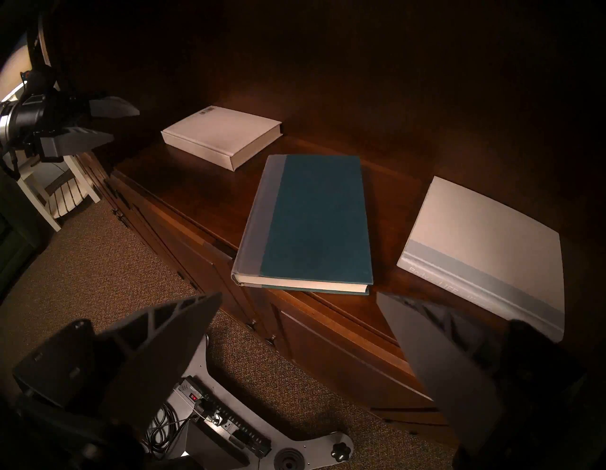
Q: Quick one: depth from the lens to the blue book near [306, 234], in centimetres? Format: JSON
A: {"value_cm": 29.1}
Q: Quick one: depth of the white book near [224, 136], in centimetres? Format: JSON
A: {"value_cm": 45.6}
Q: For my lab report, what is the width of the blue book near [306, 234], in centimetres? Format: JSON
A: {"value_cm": 15.9}
